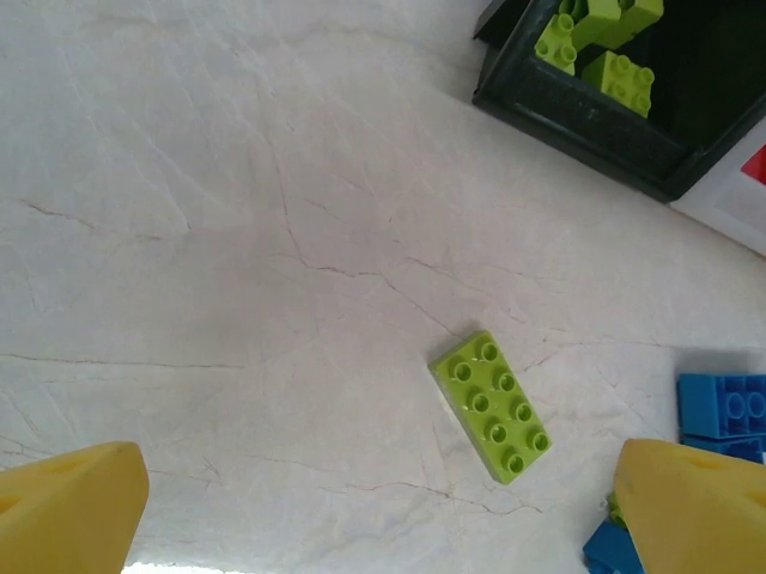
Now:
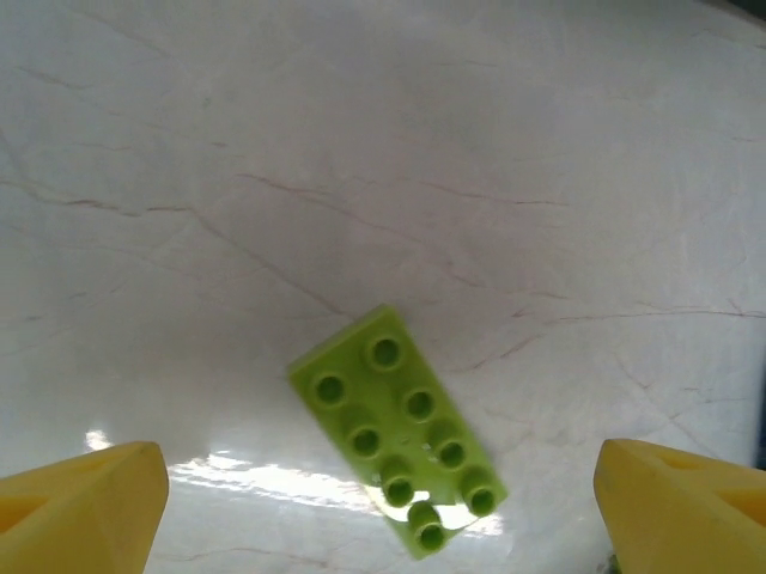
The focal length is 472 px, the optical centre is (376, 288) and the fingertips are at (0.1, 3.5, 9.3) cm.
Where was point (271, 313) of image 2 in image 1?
[420, 334]
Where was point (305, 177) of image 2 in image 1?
[437, 260]
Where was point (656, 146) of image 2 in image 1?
[603, 251]
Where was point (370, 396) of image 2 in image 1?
[482, 377]
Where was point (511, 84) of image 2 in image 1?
[533, 217]
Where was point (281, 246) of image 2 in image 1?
[426, 297]
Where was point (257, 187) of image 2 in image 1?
[414, 264]
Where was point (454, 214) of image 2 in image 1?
[509, 283]
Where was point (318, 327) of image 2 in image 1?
[444, 342]
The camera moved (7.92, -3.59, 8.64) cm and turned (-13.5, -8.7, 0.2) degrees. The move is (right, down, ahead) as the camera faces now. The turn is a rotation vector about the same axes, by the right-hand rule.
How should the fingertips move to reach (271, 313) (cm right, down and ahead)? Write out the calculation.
Match in image 1: (420, 334)
Lens distortion: small
Corrected for the turn = (420, 334) rotated by (13.5, 8.7, -0.2) degrees = (495, 221)
Parallax in x = 495 - 271 = 224 px
Pixels from centre = 495 - 376 = 119 px
Depth = (focal length × move right - pixels from centre × move ahead) / parallax = (472 × 7.92 - 119 × 8.64) / 224 = (3738.24 - 1028.16) / 224 = 2710.08 / 224 = 12.1 cm
Right of the camera = (x - centre x) × depth / focal length = (271 - 376) × 12.1 / 472 = -2.7 cm
Down from the camera = (y - centre y) × depth / focal length = (313 - 288) × 12.1 / 472 = 0.6 cm
From the fingertips = (right, down, depth) - fingertips = (-2.7, 0.6, 12.1) - (0.1, 3.5, 9.3) = (-2.8, -2.9, 2.8) cm
If I closed now, would that point be between the fingertips? no
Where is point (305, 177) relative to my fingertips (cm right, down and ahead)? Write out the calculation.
Match in image 1: (437, 260)
Lens distortion: small
Corrected for the turn = (437, 260) rotated by (13.5, 8.7, -0.2) degrees = (516, 141)
Parallax in x = 516 - 305 = 211 px
Pixels from centre = 516 - 376 = 140 px
Depth = (focal length × move right - pixels from centre × move ahead) / parallax = (472 × 7.92 - 140 × 8.64) / 211 = (3738.24 - 1209.6) / 211 = 2528.64 / 211 = 12.0 cm
Right of the camera = (x - centre x) × depth / focal length = (305 - 376) × 12.0 / 472 = -1.8 cm
Down from the camera = (y - centre y) × depth / focal length = (177 - 288) × 12.0 / 472 = -2.8 cm
From the fingertips = (right, down, depth) - fingertips = (-1.8, -2.8, 12.0) - (0.1, 3.5, 9.3) = (-1.9, -6.3, 2.7) cm
If I closed now, would that point be between the fingertips? no
